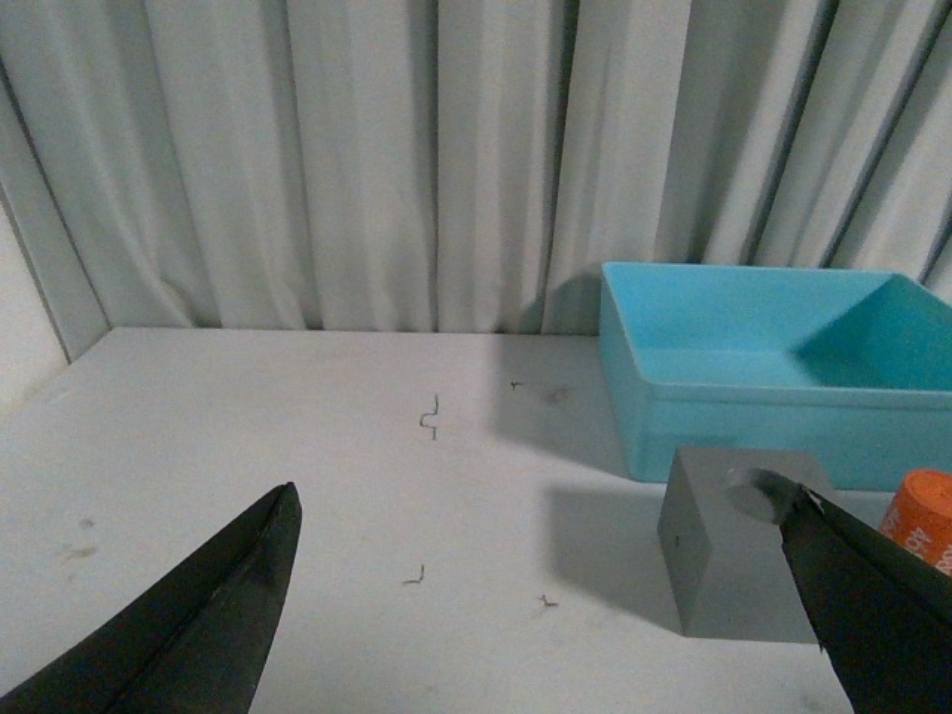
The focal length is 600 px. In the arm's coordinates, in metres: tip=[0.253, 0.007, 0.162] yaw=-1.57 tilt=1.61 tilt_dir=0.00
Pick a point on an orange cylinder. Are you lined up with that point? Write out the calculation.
Orange cylinder: at (925, 513)
Going straight down, the gripper lands: below the picture
Offset right in the picture ≈ 0.268 m
Offset up in the picture ≈ 0.189 m
Picture right, in the arm's axes = (cos(yaw), sin(yaw)) = (cos(-1.57), sin(-1.57)) = (0.001, -1.000)
Picture up, in the arm's axes = (-sin(yaw), cos(yaw)) = (1.000, 0.001)
Move = offset right × picture right + offset up × picture up = 0.268 × (0.001, -1.000) + 0.189 × (1.000, 0.001) = (0.189, -0.268) m
Goal = tip + move = (0.253, 0.007) + (0.189, -0.268) = (0.442, -0.261) m
Length of the move = √(0.189² + (-0.268)²) = 0.328 m
Lined up (within 0.02 m)? 0.328 ≥ 0.02, so no
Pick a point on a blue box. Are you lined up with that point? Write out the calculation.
Blue box: at (743, 432)
Going straight down, the gripper lands: below the picture
Offset right in the picture ≈ 0.199 m
Offset up in the picture ≈ 0.287 m
Picture right, in the arm's axes = (cos(yaw), sin(yaw)) = (cos(-1.57), sin(-1.57)) = (0.001, -1.000)
Picture up, in the arm's axes = (-sin(yaw), cos(yaw)) = (1.000, 0.001)
Move = offset right × picture right + offset up × picture up = 0.199 × (0.001, -1.000) + 0.287 × (1.000, 0.001) = (0.287, -0.199) m
Goal = tip + move = (0.253, 0.007) + (0.287, -0.199) = (0.540, -0.192) m
Length of the move = √(0.287² + (-0.199)²) = 0.349 m
Lined up (within 0.02 m)? 0.349 ≥ 0.02, so no
